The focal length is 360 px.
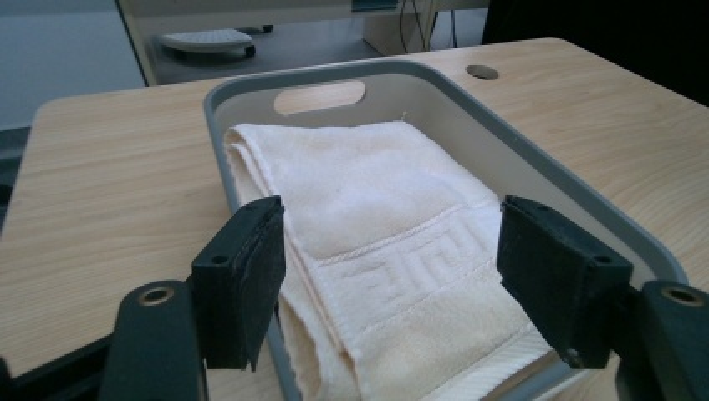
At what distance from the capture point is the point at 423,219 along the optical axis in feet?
0.749

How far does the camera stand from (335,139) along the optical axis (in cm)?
27.3

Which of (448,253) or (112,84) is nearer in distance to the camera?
(448,253)

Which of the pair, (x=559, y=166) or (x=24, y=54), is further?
(x=24, y=54)

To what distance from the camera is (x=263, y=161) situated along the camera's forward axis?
8.90 inches

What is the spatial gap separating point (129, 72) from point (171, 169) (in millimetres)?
1132

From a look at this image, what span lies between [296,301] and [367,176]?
0.106m

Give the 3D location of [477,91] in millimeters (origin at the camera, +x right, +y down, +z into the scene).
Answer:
(164, -147, 485)

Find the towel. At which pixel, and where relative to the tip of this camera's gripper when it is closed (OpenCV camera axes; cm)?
(377,243), offset (0.3, 1.7, 9.9)

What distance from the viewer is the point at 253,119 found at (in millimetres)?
296

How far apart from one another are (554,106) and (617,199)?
0.178 meters

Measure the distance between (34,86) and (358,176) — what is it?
1353 millimetres

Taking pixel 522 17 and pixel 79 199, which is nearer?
pixel 79 199

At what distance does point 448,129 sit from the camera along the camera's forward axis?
12.10 inches

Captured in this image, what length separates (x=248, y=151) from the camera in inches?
9.05

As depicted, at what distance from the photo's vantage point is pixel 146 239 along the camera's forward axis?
10.76 inches

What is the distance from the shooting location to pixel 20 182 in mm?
307

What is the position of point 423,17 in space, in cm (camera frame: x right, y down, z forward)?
(29.6, -78.6, 154.8)
